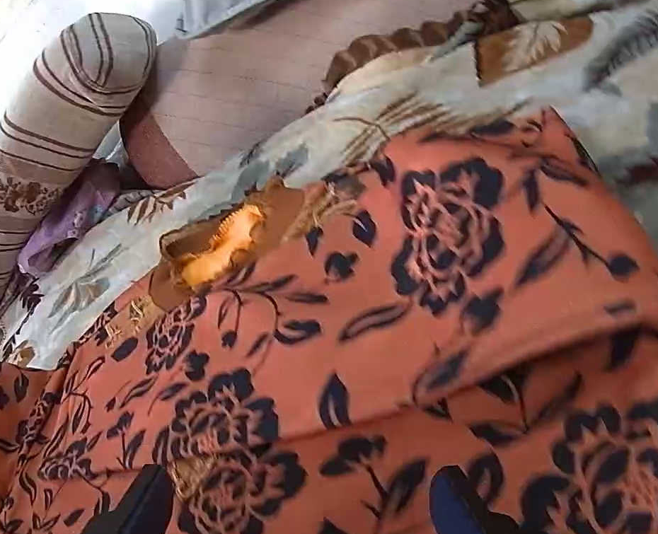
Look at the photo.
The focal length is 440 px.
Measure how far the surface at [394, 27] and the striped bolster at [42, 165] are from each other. 46.4 cm
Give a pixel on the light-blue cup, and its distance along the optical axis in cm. not in the image
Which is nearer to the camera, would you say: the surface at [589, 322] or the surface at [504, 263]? the surface at [589, 322]
